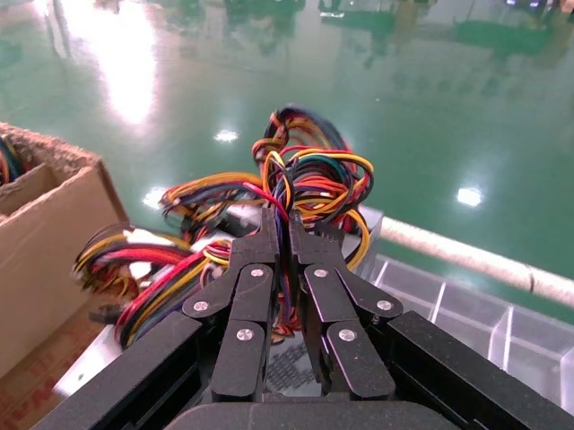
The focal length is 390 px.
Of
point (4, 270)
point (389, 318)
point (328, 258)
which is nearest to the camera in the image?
point (389, 318)

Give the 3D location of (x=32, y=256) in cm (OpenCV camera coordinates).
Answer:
(-23.6, 3.9, 34.2)

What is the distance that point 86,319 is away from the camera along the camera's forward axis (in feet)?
1.33

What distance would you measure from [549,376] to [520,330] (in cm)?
5.2

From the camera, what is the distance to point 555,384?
43.3 cm

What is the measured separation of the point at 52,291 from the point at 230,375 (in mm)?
368

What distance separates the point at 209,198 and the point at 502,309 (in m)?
0.35

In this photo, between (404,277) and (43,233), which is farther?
(404,277)

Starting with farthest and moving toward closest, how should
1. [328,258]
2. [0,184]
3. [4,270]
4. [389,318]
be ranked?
[0,184] > [4,270] > [328,258] > [389,318]

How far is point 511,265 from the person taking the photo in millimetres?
461

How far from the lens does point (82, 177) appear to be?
0.38 m

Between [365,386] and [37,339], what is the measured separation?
1.298 feet

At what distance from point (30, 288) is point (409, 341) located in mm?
371

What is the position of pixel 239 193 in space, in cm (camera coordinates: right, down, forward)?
(-4.7, -2.1, 38.3)

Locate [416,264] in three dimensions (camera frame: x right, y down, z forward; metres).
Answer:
(0.166, 0.065, 0.520)

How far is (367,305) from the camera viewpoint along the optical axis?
10.5cm

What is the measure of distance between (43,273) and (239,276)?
1.075ft

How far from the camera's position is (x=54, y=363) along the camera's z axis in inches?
14.83

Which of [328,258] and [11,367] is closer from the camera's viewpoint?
[328,258]

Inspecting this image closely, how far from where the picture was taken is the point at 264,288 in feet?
0.36

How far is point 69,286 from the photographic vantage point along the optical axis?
38.5 cm

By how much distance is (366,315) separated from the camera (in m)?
0.10

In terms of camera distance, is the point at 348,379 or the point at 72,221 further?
the point at 72,221
